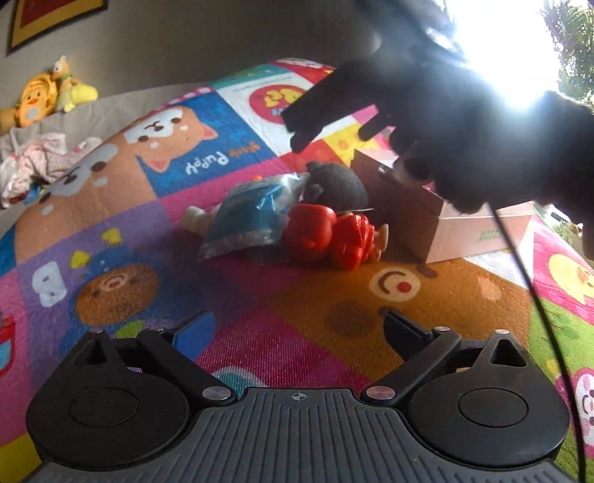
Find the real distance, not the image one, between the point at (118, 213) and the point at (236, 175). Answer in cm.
My estimate is 16.5 cm.
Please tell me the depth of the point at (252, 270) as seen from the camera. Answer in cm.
I'd estimate 24.2 cm.
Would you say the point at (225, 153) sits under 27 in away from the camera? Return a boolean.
True
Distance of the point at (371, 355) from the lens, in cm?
Around 16.7 cm.
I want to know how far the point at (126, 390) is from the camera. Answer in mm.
55 mm, roughly.
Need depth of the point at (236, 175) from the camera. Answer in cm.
I'd estimate 36.5 cm.
